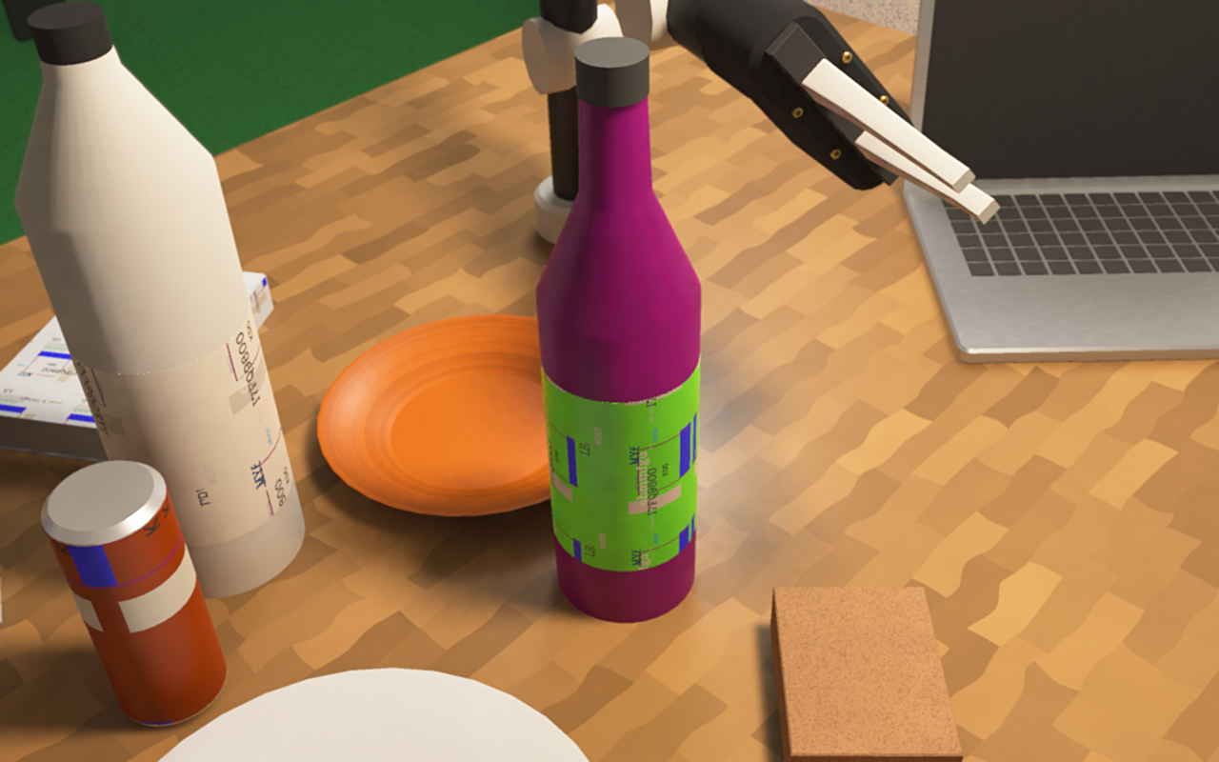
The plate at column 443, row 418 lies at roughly 0.786 m from the camera.
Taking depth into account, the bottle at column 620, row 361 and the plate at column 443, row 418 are 0.264 m apart.
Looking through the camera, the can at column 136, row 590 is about 0.552 m away.
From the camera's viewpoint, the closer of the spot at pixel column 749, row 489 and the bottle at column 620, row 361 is the bottle at column 620, row 361.
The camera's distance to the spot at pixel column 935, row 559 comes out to 0.686 m.
